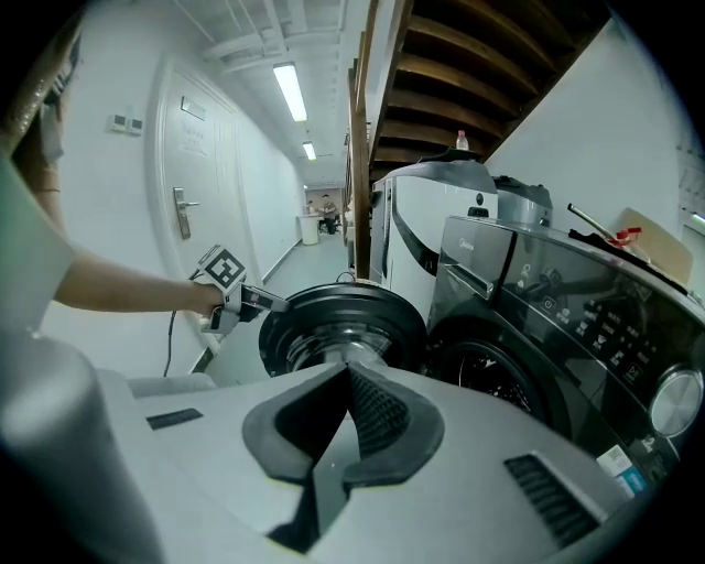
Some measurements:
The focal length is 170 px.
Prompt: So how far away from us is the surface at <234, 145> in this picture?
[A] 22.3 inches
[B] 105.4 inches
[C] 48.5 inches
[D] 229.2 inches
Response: C

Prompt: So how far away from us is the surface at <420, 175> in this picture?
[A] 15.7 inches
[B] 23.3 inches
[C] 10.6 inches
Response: B

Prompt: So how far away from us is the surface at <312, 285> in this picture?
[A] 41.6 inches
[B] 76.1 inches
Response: B

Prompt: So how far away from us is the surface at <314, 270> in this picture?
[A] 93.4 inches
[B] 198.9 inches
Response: A

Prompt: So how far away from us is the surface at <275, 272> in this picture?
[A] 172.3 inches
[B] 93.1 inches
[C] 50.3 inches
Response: B

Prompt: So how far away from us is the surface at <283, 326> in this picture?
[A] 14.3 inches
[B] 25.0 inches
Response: A

